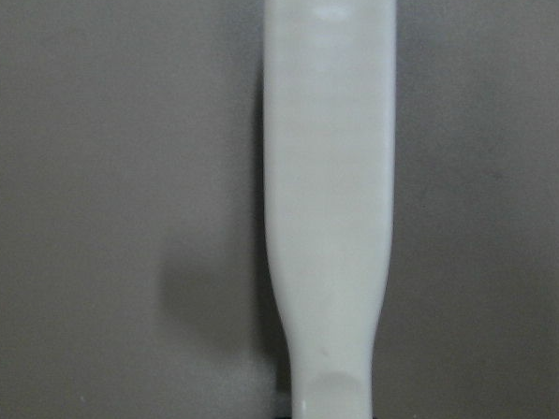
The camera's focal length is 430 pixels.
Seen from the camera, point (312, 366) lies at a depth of 13.1 cm.
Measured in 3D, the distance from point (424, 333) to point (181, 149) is 13.5 cm.
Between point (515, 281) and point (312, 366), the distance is 11.1 cm.
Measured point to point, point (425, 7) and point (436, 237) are 10.2 cm apart.
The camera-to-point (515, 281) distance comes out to 18.9 cm.
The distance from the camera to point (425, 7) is 19.0 cm.
